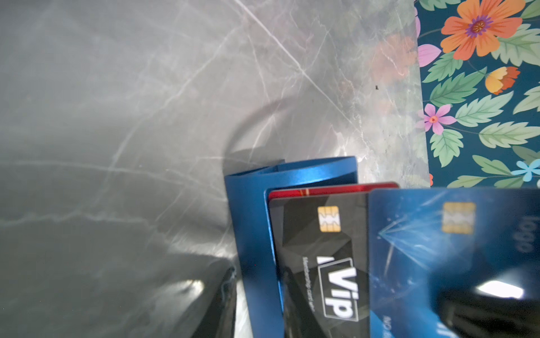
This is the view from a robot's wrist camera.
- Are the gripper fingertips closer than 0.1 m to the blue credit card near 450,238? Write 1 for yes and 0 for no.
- 1
